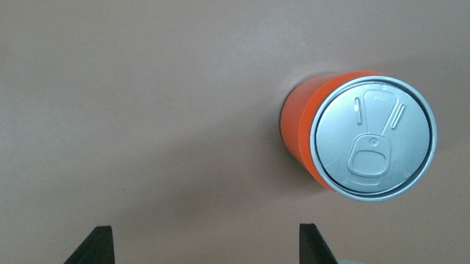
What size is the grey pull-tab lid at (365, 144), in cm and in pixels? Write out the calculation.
Physical span ≈ 16.3 cm
Opposite edges: (328, 183), (418, 92)
Span in pixels = √((418 − 328)² + (183 − 92)²) = 128 px
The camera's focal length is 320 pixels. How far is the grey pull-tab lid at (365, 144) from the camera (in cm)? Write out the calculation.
Depth = focal length × physical span / span in pixels = 320 × 16.3 / 128 = 40.8 cm
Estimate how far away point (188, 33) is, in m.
0.60
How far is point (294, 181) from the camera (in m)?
0.63
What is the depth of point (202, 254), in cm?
64.8
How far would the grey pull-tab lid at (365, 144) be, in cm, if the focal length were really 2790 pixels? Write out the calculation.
Depth = focal length × physical span / span in pixels = 2790 × 16.3 / 128 = 355.3 cm
